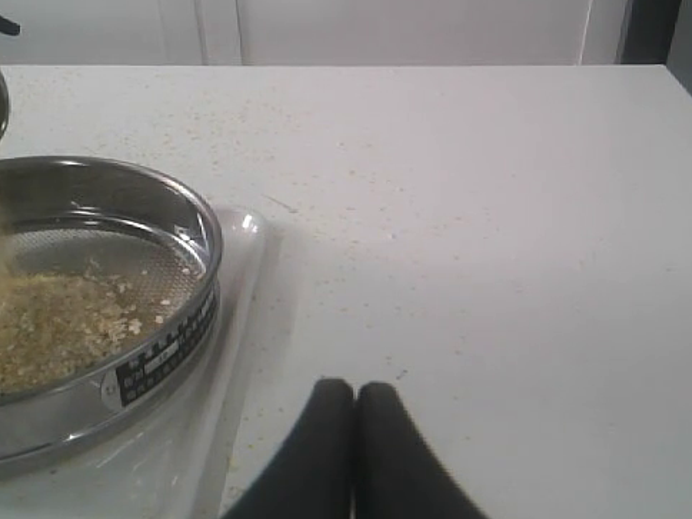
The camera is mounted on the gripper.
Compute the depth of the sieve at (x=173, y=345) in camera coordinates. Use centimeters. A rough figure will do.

34 centimeters

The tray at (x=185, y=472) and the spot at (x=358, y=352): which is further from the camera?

The spot at (x=358, y=352)

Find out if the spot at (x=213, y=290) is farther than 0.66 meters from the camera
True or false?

False

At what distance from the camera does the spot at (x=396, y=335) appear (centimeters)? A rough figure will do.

39 centimeters

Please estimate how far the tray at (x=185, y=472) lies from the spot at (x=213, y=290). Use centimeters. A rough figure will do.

10 centimeters

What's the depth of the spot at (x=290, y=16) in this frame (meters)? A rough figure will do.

0.88 meters

